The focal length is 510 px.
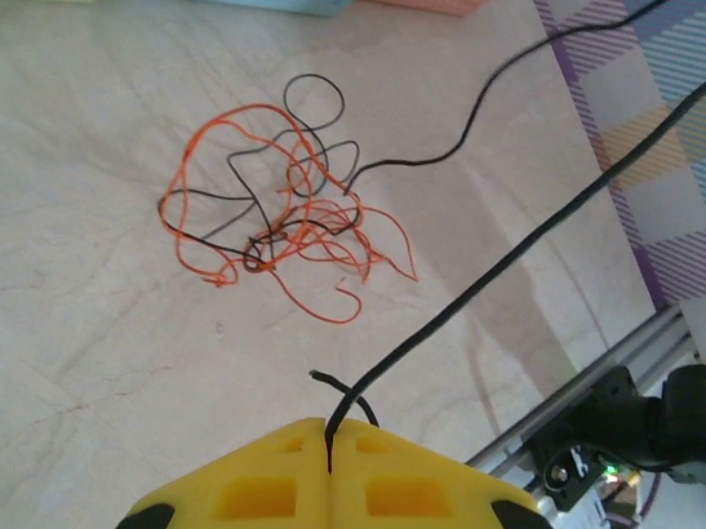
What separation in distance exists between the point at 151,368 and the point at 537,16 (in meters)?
0.69

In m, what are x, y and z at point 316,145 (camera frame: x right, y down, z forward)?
(-0.029, -0.095, 0.399)

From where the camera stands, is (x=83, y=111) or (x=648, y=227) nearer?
(x=83, y=111)

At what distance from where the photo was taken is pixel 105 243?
0.28 metres

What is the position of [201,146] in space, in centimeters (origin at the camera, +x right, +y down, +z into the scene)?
(-10.2, -8.0, 33.7)

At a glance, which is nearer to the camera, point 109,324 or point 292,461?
point 292,461

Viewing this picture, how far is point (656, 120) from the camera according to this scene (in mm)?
700

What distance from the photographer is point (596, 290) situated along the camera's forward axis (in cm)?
60.5

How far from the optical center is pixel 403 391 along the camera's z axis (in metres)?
0.39

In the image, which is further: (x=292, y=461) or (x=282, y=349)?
(x=282, y=349)

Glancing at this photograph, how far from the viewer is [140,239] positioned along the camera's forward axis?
0.30 metres

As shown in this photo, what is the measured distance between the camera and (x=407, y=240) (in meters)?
0.43

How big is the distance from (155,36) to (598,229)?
0.55 meters

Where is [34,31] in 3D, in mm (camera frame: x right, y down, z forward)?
(-189, -139, 286)

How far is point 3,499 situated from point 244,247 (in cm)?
18.7

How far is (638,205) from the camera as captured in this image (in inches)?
29.17

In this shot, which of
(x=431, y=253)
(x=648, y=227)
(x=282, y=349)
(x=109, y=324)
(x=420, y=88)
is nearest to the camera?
(x=109, y=324)

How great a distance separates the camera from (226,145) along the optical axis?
13.72 inches

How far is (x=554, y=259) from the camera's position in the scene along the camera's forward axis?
0.57m

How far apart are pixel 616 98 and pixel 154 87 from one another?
65.6cm

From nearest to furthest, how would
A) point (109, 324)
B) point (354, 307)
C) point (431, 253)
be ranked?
point (109, 324) → point (354, 307) → point (431, 253)

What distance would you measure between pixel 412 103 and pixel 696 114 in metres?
0.43

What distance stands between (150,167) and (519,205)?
1.277 ft
